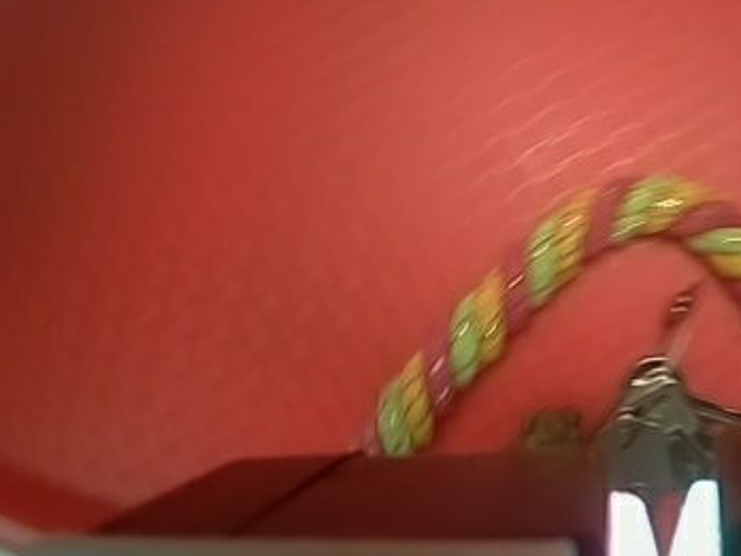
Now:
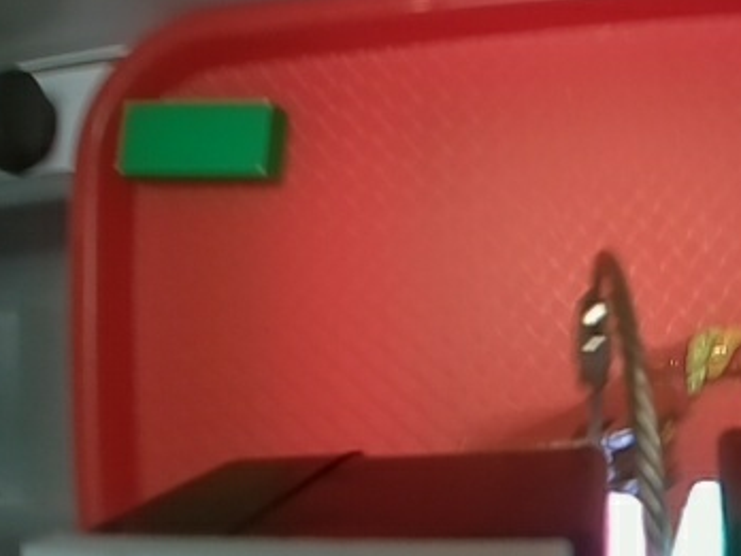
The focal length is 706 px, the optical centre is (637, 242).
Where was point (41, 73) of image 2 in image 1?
out of view
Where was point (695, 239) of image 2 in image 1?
[681, 54]
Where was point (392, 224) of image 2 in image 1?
out of view
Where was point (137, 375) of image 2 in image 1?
out of view
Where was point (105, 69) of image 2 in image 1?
out of view
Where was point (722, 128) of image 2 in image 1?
out of view
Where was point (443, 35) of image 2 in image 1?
out of view
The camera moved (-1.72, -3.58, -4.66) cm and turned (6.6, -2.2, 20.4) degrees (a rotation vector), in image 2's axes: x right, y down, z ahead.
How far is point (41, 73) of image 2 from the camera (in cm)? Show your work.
Match in image 1: out of view, so can't triangulate
Depth ~ 28.8 cm
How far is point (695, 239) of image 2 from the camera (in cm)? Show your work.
Match in image 1: (681, 54)
Lens distortion: small
Corrected for the turn = (681, 54) rotated by (-6.6, 2.2, -20.4) degrees = (654, 129)
Shift in y = 129 - 239 = -110 px
Pixels from centre = 129 - 242 = -113 px
Depth = (focal length * move down - pixels from centre * move ahead) / shift = (706 * (-3.58) - (-113) * (-4.66)) / (-110) = (-2527.48 - 526.58) / (-110) = -3054.06 / (-110) = 27.8 cm
